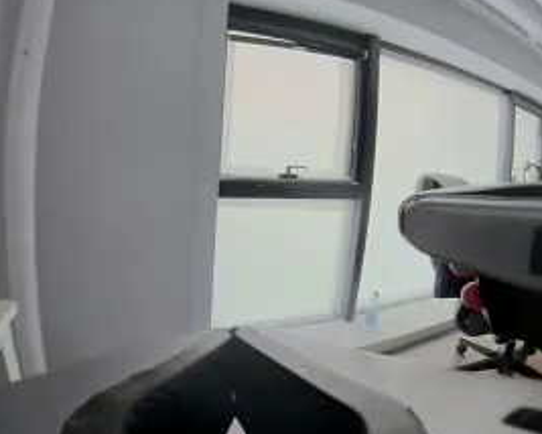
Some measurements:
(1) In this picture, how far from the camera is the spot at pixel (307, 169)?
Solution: Its depth is about 161.9 centimetres.
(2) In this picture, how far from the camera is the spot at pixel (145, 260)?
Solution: Its depth is about 106.0 centimetres.
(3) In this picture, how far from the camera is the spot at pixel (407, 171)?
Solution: Its depth is about 185.8 centimetres.
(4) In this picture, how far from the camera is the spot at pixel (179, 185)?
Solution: Its depth is about 105.1 centimetres.
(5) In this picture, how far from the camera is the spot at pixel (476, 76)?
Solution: Its depth is about 192.3 centimetres.
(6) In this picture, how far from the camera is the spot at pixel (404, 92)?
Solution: Its depth is about 173.7 centimetres.
